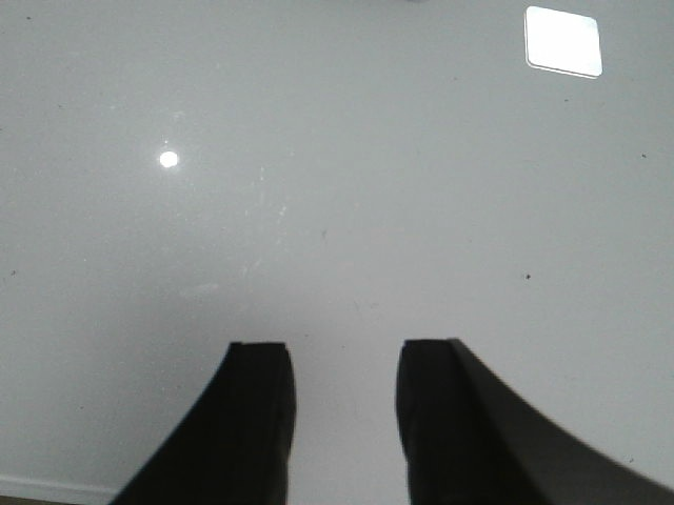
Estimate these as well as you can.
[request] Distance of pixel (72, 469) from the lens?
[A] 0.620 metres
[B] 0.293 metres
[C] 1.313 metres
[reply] B
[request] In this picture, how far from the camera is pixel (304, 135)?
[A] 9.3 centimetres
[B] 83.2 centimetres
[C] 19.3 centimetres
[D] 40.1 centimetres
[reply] D
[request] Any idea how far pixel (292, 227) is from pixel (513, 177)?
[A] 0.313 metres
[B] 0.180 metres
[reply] B
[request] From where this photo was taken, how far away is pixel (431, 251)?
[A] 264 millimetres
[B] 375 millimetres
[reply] B
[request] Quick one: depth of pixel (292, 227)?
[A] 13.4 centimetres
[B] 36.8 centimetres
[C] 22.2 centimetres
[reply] B
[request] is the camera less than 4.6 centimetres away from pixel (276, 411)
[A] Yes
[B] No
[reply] B
